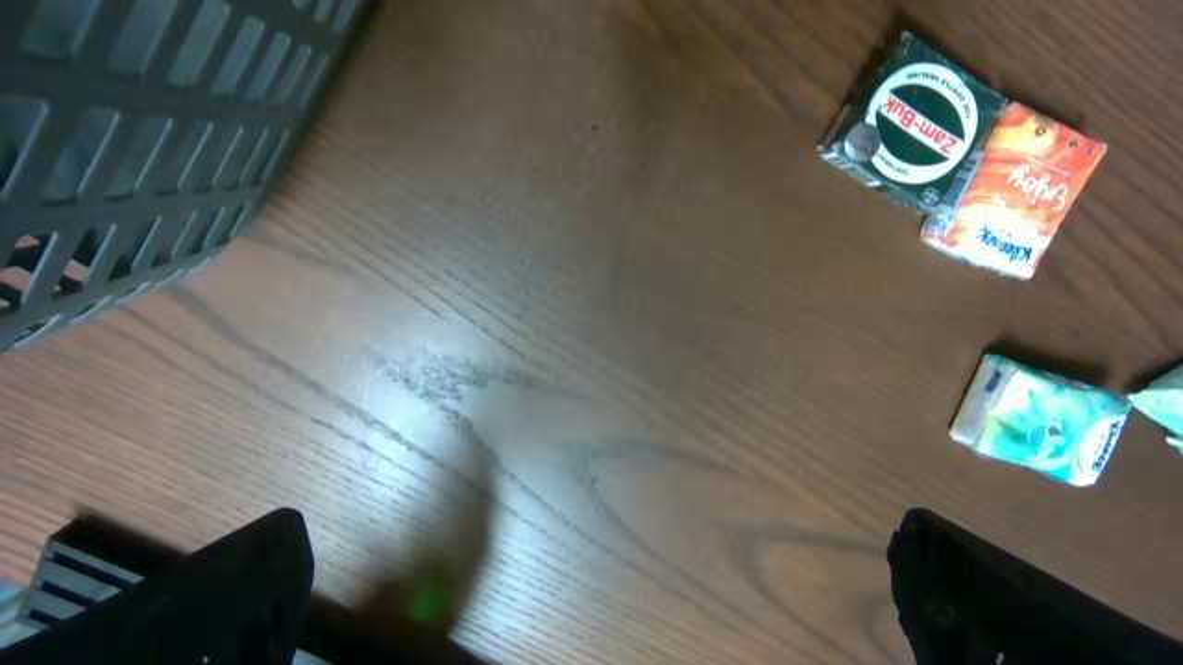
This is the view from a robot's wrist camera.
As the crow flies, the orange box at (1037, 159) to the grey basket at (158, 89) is 35.7 centimeters.
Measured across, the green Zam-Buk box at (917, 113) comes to 7.0 centimeters.
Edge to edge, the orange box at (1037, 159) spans 5.3 centimeters.
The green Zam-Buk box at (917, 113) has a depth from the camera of 28.7 centimeters.
